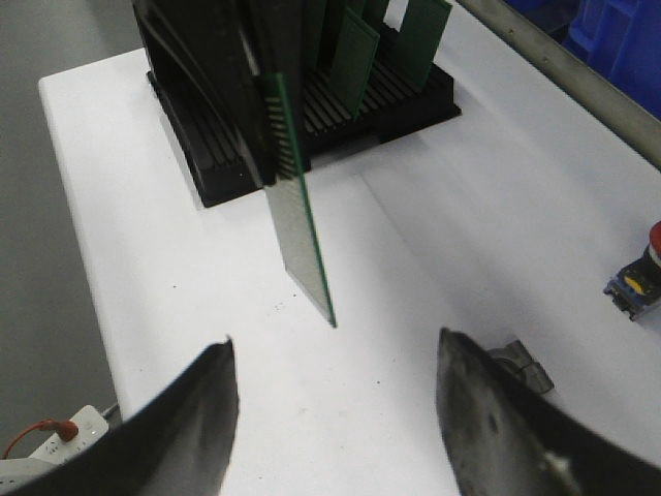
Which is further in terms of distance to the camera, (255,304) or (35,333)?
(35,333)

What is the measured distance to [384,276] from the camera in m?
0.400

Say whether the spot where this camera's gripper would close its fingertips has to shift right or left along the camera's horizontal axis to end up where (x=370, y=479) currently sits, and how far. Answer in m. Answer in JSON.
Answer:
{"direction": "right", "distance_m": 0.023}

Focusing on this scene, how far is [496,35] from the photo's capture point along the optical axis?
1.898 ft

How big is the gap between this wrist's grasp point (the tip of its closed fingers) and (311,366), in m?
0.250

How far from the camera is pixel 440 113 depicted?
19.62 inches

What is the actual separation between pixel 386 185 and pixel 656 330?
231 mm

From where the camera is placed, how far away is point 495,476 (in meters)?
0.082

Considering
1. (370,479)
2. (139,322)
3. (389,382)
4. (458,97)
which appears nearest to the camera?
(370,479)

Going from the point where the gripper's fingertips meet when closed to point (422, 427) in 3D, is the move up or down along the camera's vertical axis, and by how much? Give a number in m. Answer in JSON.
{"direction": "down", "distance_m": 0.092}

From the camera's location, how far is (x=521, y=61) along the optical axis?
0.550 meters

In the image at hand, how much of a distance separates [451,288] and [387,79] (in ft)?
0.720

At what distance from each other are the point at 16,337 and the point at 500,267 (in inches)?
46.24

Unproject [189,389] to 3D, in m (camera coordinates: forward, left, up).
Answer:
(0.090, 0.024, -0.027)

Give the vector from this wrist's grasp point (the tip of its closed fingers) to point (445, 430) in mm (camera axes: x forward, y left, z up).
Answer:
(-8, -22, -9)

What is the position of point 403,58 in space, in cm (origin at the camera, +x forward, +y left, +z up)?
(49.4, -7.3, 17.2)

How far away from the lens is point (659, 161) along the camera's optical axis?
1.491 ft

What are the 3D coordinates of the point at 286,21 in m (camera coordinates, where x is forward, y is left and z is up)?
(0.146, 0.012, 0.061)

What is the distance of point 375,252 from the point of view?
413 mm

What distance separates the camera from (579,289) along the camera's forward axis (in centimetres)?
38.7

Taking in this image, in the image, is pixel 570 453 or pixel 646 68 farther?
pixel 646 68

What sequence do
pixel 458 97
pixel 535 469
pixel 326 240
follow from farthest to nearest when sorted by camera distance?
pixel 458 97 → pixel 326 240 → pixel 535 469

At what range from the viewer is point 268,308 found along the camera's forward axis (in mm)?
386

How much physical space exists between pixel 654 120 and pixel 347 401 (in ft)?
1.168

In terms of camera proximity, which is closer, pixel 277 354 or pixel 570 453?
pixel 570 453

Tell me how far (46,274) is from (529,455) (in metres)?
1.415

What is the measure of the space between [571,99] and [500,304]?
255 millimetres
